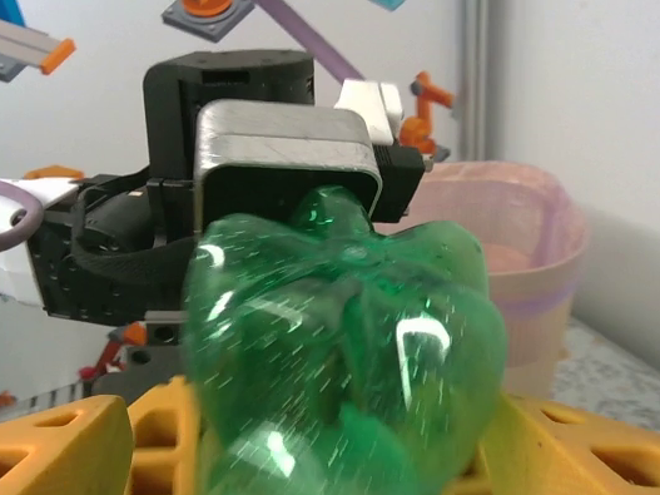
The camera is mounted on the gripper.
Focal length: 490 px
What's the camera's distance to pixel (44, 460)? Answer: 0.065 metres
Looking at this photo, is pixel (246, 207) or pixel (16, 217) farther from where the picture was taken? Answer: pixel (16, 217)
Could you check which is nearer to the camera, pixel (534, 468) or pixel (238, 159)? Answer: pixel (534, 468)
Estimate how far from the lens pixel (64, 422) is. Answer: 0.079 metres
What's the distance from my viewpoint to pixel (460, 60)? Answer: 0.809 metres
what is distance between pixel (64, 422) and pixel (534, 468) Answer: 0.075 metres
